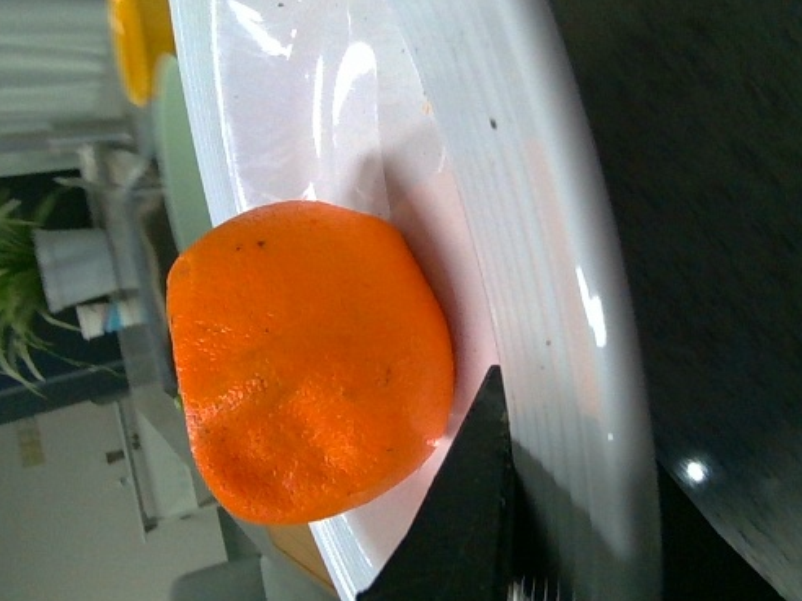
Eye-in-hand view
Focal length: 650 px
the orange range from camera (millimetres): 135
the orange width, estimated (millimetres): 58
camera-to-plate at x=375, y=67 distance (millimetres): 154
